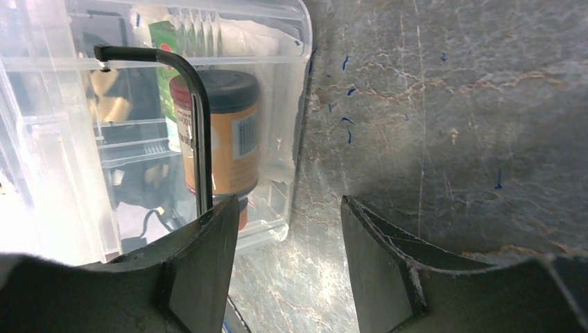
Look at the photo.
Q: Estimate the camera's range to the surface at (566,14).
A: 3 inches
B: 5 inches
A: A: 3 inches
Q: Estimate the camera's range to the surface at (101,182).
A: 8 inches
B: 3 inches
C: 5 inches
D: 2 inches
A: C: 5 inches
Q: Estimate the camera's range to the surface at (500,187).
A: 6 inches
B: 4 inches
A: B: 4 inches
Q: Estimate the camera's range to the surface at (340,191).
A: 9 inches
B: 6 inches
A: B: 6 inches
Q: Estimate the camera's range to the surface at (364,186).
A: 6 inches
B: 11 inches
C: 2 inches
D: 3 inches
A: A: 6 inches
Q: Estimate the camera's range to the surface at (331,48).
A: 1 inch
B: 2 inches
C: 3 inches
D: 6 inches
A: D: 6 inches
